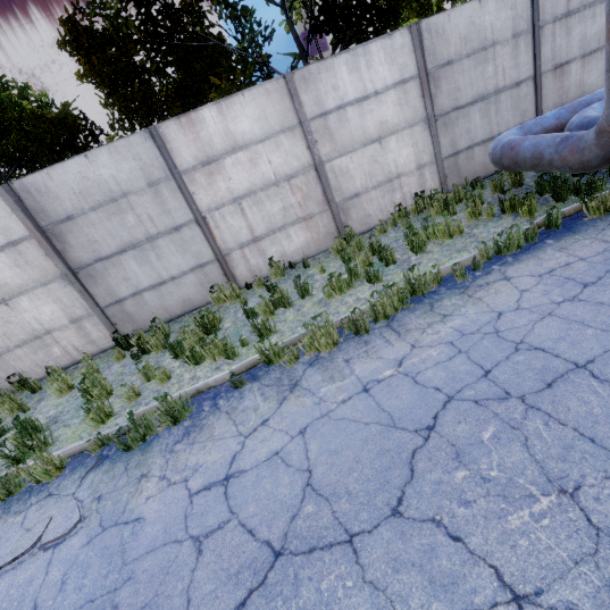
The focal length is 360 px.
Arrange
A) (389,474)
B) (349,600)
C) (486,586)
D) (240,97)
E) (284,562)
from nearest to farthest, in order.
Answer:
(486,586)
(349,600)
(284,562)
(389,474)
(240,97)

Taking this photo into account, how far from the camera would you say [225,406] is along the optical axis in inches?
194

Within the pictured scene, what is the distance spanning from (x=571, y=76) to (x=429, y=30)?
4.15 metres

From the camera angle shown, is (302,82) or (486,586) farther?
(302,82)

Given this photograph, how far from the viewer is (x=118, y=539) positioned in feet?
11.9

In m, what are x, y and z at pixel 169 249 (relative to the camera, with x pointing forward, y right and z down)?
(8.28, -2.95, -1.21)

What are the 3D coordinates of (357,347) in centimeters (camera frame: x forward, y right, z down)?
(494, 73, 59)

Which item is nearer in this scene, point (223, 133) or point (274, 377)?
point (274, 377)

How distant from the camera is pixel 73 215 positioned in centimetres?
767

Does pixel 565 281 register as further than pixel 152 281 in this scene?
No

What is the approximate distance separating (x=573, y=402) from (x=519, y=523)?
4.02 feet

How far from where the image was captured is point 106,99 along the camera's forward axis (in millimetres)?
9098

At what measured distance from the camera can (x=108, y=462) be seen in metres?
4.83

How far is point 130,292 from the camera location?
331 inches

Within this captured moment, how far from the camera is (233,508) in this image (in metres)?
3.41

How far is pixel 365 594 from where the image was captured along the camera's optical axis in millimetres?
2356

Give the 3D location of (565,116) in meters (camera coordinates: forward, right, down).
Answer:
(7.06, 5.18, -3.73)

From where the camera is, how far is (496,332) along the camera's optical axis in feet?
13.5

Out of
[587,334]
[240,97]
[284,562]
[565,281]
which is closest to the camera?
[284,562]

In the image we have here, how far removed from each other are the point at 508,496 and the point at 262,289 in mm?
6609

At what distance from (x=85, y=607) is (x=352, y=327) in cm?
392

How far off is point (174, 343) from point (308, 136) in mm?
5169

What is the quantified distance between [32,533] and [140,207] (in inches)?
232
